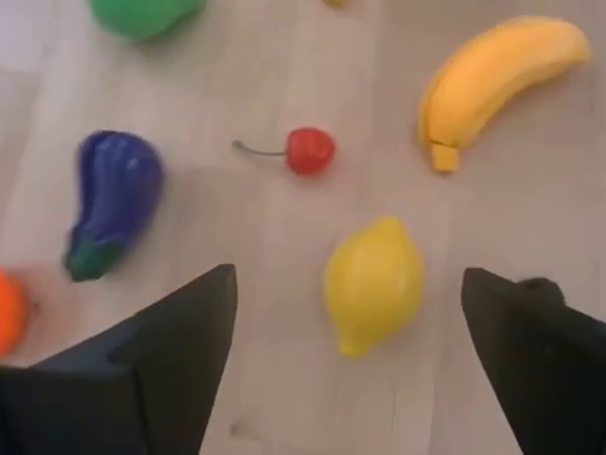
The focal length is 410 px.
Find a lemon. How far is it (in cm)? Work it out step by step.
Location: (374, 283)
Edges: (327, 312), (422, 256)
Apparent size = √((422 − 327)² + (312 − 256)²) = 110 px
Physical size ≈ 4.7 cm
Distance from the camera = focal length × physical size / apparent size = 410 × 4.7 / 110 = 17.5 cm
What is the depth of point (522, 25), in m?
0.189
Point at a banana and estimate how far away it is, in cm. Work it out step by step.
Location: (494, 77)
Edges: (462, 45), (508, 100)
Apparent size = √((508 − 462)² + (100 − 45)²) = 72 px
Physical size ≈ 3.5 cm
Distance from the camera = focal length × physical size / apparent size = 410 × 3.5 / 72 = 19.9 cm
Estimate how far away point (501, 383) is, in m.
0.090
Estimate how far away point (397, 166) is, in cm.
21.6
